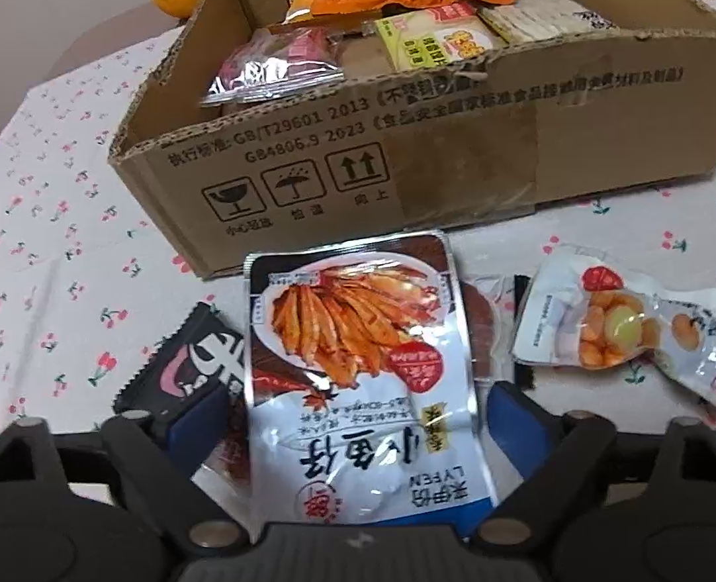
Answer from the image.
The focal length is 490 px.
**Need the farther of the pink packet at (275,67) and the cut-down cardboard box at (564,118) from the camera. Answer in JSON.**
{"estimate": "pink packet"}

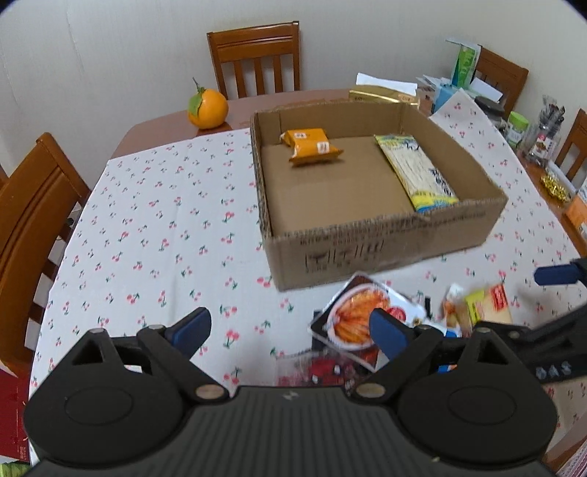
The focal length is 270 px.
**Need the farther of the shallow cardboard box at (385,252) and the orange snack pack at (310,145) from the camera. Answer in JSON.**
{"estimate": "orange snack pack"}

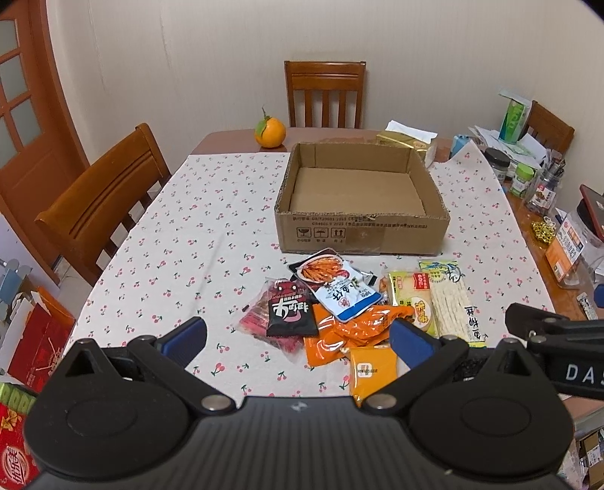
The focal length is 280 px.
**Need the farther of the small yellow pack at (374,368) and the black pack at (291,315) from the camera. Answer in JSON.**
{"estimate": "black pack"}

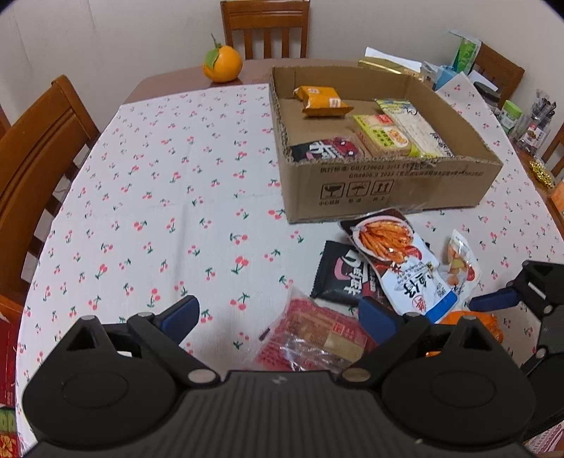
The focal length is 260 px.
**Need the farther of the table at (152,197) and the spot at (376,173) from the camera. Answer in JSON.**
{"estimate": "table at (152,197)"}

